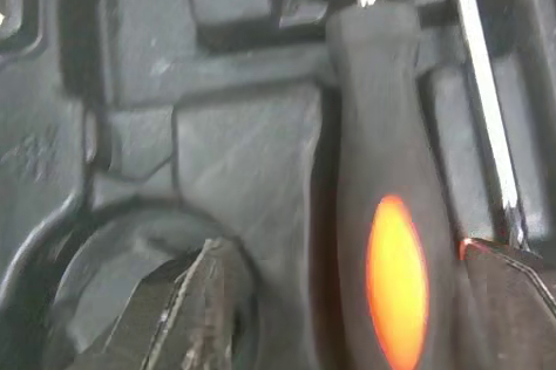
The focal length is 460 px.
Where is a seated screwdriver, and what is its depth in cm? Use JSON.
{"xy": [388, 134], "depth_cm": 9.7}
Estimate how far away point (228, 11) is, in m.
0.116
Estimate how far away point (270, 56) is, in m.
0.122
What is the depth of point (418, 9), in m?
0.116
